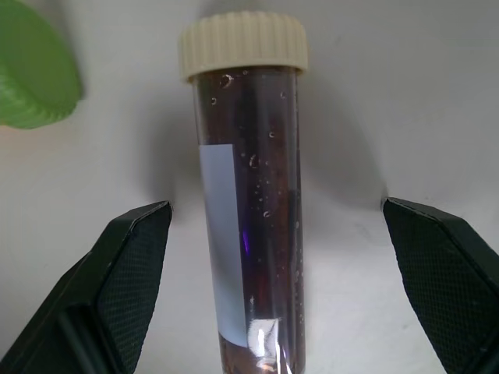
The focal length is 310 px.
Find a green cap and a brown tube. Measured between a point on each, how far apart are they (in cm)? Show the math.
Green cap: pixel (31, 70), depth ≈ 8.4 cm
Brown tube: pixel (249, 218), depth ≈ 8.1 cm
Difference across the image ≈ 7.2 cm
Depth difference = 8.4 - 8.1 = 0.3 cm
Distance = √(difference across the image² + depth difference²) = √(7.2² + 0.3²) = 7.2 cm
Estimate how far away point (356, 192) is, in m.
0.104
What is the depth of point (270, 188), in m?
0.080
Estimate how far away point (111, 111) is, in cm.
10.4
